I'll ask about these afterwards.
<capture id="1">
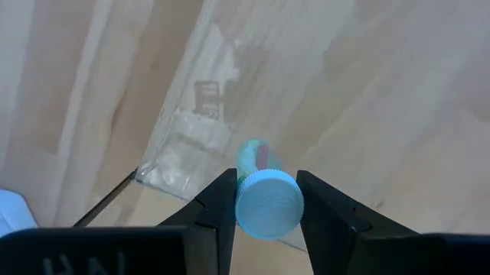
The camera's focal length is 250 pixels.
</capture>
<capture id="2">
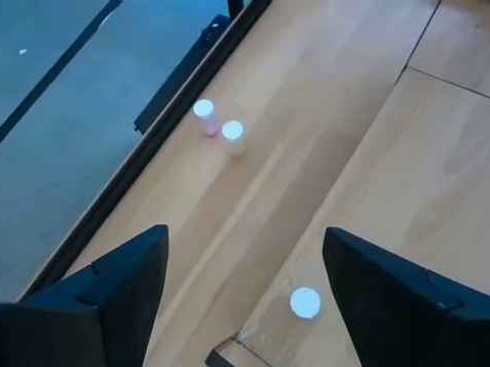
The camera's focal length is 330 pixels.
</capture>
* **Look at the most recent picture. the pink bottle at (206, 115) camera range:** 44 cm.
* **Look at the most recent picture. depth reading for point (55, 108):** 155 cm.
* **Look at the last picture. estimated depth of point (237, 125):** 42 cm.
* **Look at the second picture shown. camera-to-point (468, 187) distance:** 39 cm.
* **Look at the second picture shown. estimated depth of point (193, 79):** 51 cm.
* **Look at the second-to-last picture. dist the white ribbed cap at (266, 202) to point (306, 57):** 13 cm.
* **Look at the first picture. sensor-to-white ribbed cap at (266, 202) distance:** 9 cm.
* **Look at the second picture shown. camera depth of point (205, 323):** 40 cm.
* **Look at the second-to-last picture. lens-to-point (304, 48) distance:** 18 cm.
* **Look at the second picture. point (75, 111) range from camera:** 154 cm.
